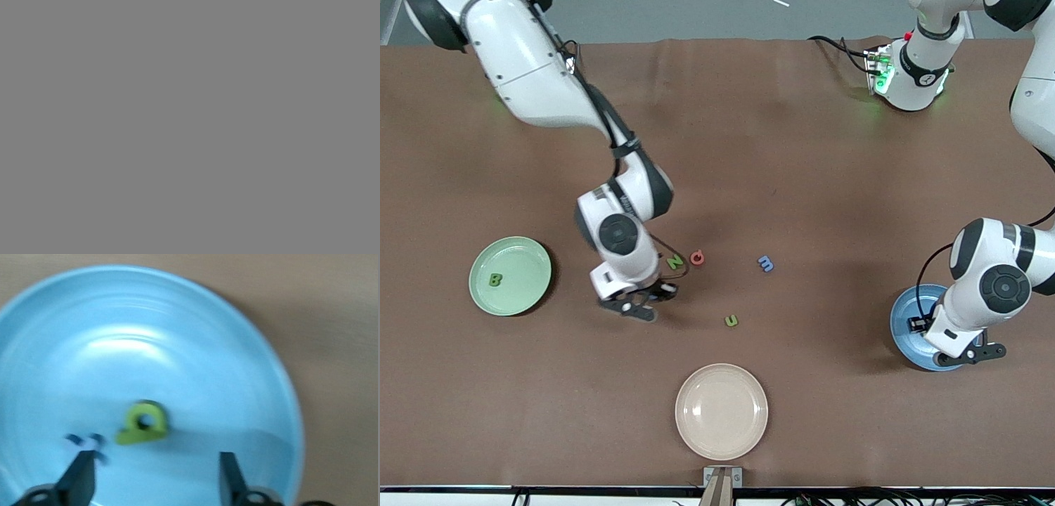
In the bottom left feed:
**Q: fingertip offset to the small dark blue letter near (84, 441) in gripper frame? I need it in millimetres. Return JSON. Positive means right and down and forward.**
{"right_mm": -47, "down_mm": -6, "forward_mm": 35}

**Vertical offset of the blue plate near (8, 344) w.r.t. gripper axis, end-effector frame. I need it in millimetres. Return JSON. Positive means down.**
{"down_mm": -67}

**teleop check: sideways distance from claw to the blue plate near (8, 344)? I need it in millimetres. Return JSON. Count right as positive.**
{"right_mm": -87}

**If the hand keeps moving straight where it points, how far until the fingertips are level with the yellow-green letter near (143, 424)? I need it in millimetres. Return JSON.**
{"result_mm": 31}

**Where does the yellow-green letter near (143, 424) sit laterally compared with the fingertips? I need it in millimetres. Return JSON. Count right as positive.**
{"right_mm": -9}

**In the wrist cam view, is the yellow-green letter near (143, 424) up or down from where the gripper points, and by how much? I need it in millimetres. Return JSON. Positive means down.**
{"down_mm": -19}

